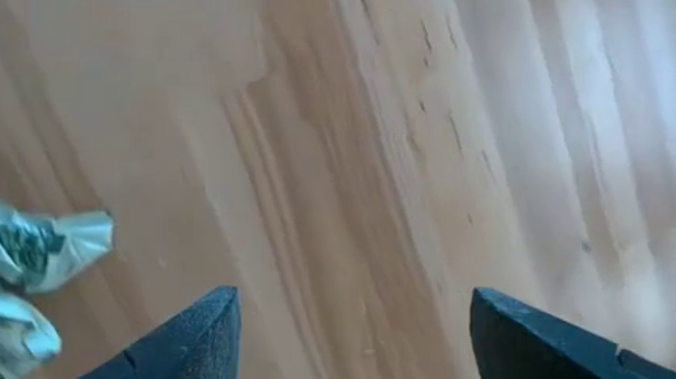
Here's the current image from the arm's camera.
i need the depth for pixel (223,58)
roughly 18.7 centimeters
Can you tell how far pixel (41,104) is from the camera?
roughly 15.9 centimeters
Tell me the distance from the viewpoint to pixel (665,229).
roughly 30.6 centimeters
